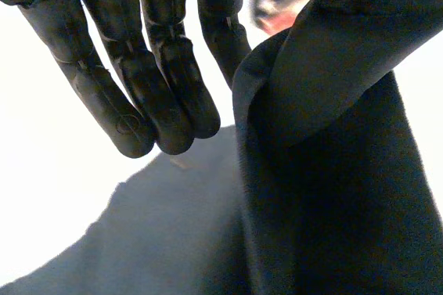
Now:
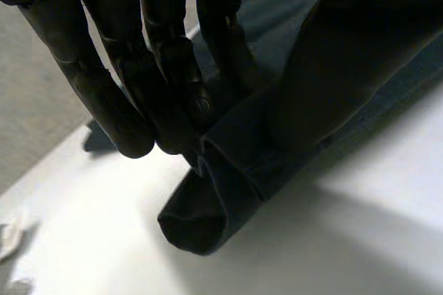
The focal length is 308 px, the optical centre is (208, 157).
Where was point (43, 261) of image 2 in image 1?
out of view
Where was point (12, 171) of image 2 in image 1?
out of view
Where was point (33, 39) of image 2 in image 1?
out of view
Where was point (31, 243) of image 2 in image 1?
out of view
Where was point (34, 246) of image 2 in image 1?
out of view
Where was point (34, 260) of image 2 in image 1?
out of view
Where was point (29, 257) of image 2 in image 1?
out of view
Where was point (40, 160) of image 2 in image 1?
out of view
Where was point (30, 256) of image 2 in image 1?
out of view
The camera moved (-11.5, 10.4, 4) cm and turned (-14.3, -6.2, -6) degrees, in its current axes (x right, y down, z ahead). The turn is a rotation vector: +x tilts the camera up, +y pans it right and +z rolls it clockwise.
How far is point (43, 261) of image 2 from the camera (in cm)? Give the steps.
In image 1: out of view, so can't triangulate
Estimated depth ≈ 26.0 cm
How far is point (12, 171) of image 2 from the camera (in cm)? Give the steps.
In image 1: out of view, so can't triangulate
Estimated depth ≈ 56.6 cm
